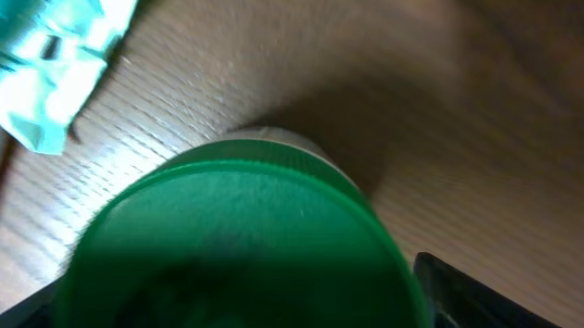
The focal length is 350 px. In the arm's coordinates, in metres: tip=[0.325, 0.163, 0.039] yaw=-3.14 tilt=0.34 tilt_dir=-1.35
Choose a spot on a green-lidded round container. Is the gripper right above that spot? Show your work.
Green-lidded round container: pixel (238, 260)
Where the gripper would land: (260, 233)
Error right in the picture ≈ 0.000 m
Error up in the picture ≈ 0.021 m (measured parallel to the ground, though from here the point appears below the landing spot)
Picture right, in the arm's axes = (cos(yaw), sin(yaw)) = (cos(-3.14), sin(-3.14)) = (-1.000, -0.002)
Picture up, in the arm's axes = (-sin(yaw), cos(yaw)) = (0.002, -1.000)
Move = error right · picture right + error up · picture up = 0.000 · (-1.000, -0.002) + 0.021 · (0.002, -1.000) = (0.000, -0.021) m
Goal = tip + move = (0.325, 0.163) + (0.000, -0.021) = (0.325, 0.142) m
Distance to move = √(0.000² + (-0.021)²) = 0.021 m
Lined up (within 0.02 m)? 0.021 ≥ 0.02, so no
